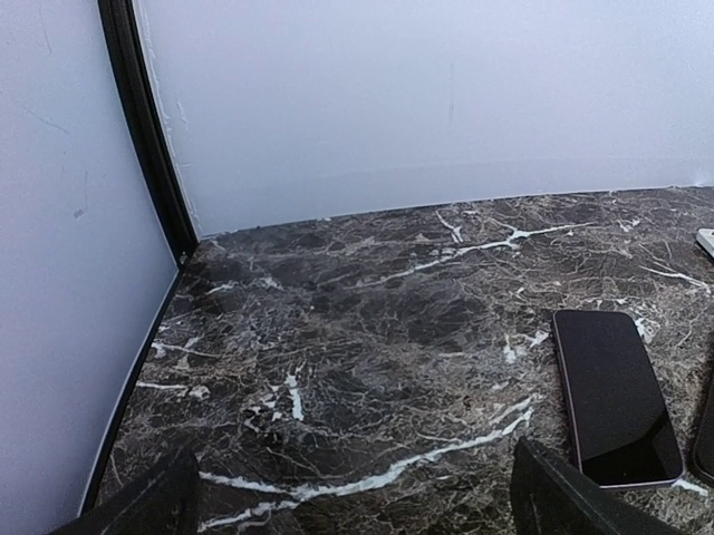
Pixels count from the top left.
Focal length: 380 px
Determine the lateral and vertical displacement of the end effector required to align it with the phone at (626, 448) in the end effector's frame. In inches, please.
right 6.0 in, then down 2.7 in

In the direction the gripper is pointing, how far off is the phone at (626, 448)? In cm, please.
4.2 cm

